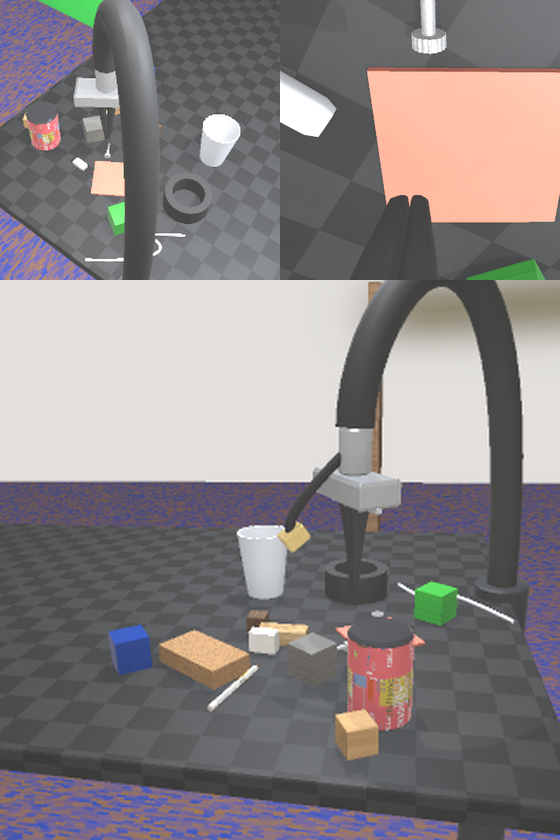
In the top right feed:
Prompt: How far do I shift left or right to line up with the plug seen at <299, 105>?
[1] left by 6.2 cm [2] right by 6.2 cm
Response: [1]

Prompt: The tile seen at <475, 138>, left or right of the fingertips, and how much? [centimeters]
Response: right by 1.6 cm

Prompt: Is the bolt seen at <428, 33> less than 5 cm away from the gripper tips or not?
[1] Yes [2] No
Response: [2]

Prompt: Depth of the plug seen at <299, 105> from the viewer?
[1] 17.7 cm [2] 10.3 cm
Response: [1]

